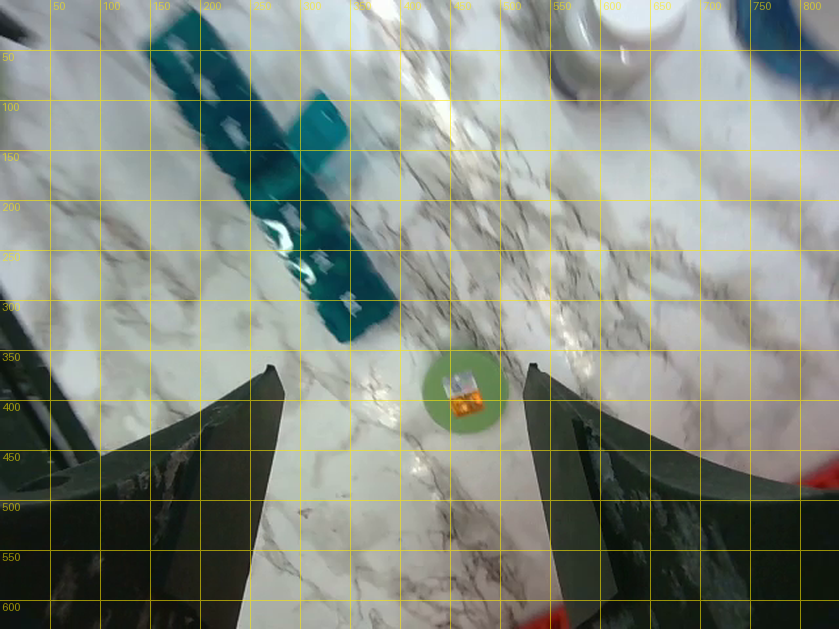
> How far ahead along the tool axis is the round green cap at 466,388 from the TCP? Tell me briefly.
The round green cap at 466,388: 78mm.
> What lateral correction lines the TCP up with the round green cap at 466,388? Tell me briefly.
Probably 31mm right.
